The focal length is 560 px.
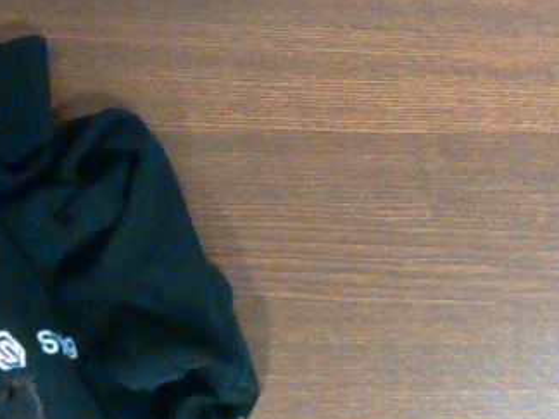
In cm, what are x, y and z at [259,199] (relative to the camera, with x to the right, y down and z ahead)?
(-1.1, -0.7, 34.6)

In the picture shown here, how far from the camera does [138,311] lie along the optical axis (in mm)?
311

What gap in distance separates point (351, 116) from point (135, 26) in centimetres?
14.9

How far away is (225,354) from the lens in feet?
1.02

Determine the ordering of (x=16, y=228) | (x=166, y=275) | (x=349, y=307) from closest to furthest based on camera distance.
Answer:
1. (x=16, y=228)
2. (x=166, y=275)
3. (x=349, y=307)

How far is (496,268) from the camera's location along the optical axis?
0.33 metres

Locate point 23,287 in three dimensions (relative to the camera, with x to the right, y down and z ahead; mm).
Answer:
(-124, 38, 281)

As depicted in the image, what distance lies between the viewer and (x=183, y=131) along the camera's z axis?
35.2 cm

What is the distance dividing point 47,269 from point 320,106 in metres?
0.18

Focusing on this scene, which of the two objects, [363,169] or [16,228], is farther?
[363,169]

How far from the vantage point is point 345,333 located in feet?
1.10

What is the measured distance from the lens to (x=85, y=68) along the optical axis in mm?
359

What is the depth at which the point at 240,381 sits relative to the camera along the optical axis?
317mm

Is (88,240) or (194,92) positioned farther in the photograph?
(194,92)

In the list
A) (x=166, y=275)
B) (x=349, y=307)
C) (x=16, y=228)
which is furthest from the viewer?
(x=349, y=307)

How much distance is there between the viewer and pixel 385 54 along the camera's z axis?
0.35 m

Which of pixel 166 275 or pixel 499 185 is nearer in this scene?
pixel 166 275

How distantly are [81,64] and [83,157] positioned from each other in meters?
0.07

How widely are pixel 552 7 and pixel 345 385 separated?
10.70 inches

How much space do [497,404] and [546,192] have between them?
13.2 cm

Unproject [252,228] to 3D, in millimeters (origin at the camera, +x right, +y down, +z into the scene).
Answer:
(-16, 11, 345)

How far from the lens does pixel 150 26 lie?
1.179ft

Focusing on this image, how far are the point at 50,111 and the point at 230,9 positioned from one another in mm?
126
